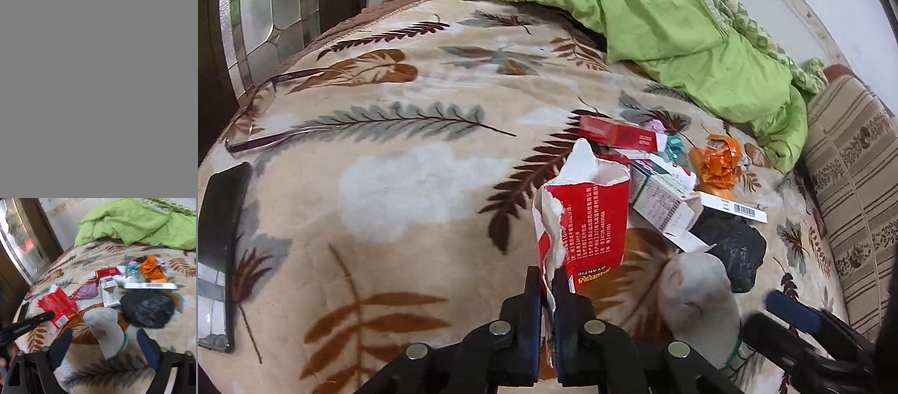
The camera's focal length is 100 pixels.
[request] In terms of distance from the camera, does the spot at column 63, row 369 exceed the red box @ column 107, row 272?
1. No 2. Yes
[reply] 1. No
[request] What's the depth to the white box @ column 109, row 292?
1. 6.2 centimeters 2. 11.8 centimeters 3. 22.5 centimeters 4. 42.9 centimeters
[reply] 3. 22.5 centimeters
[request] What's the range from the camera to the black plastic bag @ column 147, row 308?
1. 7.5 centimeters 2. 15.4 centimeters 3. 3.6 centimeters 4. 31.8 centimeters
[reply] 2. 15.4 centimeters
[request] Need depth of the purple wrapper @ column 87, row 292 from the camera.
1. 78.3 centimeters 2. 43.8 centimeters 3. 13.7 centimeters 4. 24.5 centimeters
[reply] 4. 24.5 centimeters
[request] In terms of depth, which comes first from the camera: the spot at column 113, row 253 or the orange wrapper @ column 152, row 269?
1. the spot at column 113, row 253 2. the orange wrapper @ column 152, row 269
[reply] 2. the orange wrapper @ column 152, row 269
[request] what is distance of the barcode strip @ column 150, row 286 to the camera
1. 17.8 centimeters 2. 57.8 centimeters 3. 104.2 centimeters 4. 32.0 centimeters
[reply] 1. 17.8 centimeters
